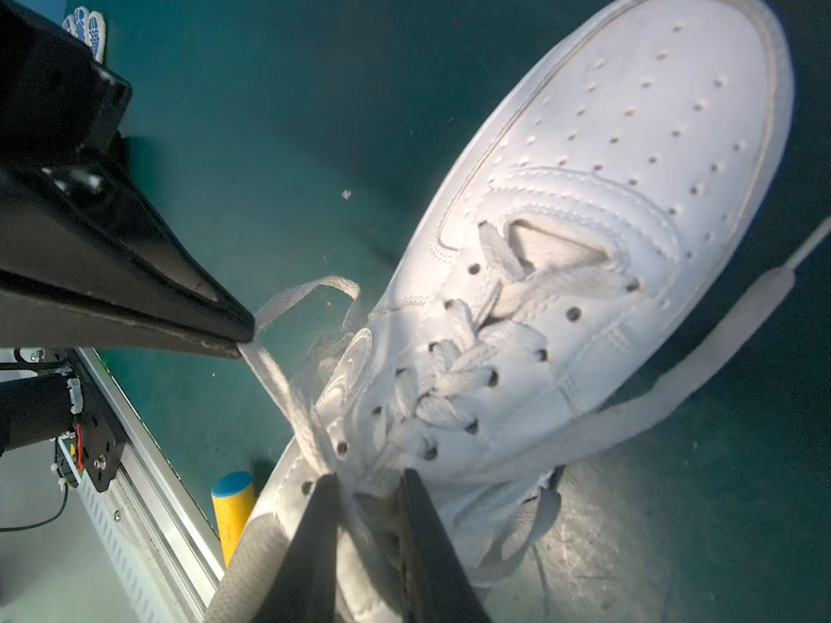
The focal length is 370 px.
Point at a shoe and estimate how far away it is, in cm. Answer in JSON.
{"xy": [592, 208], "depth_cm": 9.6}
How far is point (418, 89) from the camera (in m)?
0.20
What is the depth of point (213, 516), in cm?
28.8
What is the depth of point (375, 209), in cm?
21.3
